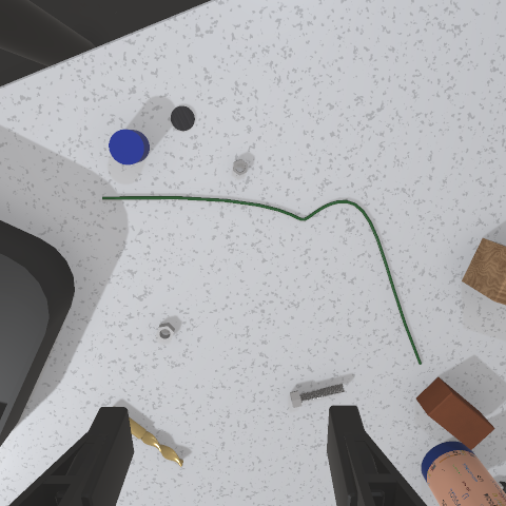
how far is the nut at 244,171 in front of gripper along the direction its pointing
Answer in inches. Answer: 12 inches
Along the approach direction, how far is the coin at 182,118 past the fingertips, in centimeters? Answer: 30 centimeters
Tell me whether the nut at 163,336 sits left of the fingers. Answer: Yes
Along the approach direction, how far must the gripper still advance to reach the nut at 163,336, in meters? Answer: 0.28 meters
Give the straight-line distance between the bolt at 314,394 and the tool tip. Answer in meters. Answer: 0.35 meters
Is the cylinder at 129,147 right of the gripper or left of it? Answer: Left
